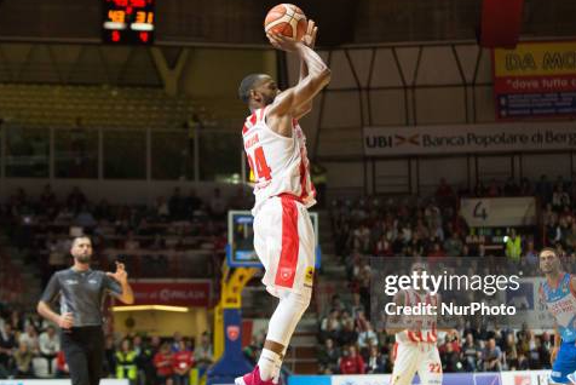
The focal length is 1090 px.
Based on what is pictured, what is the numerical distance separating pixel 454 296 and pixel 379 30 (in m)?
11.1

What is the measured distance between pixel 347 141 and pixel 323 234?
3.44 metres

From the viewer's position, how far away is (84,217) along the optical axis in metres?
32.9

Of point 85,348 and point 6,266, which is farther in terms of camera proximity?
point 6,266

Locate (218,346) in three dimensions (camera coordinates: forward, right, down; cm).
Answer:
(2483, -158, 351)

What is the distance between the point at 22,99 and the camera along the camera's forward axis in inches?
1514

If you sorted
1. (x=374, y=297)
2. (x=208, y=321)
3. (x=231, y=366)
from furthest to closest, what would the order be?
(x=208, y=321)
(x=374, y=297)
(x=231, y=366)

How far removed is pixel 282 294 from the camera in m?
7.60

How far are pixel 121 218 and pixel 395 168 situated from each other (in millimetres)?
9160

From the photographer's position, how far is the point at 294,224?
7529mm

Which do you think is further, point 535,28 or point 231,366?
point 535,28

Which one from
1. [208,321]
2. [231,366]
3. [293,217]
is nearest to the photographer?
[293,217]

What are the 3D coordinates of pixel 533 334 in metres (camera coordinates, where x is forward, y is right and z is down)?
(23.07, 5.20, 3.02)

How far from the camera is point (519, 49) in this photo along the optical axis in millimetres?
32417

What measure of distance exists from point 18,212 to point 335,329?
1177cm

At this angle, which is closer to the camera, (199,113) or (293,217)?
(293,217)

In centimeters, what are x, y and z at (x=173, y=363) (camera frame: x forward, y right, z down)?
(2301, -241, 361)

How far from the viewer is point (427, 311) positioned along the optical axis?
46.8ft

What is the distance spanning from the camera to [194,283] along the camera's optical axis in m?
31.7

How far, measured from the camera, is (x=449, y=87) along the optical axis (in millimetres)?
35458

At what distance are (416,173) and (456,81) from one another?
10.8 ft

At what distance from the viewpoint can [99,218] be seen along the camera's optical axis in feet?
109

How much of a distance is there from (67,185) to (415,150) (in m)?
11.4
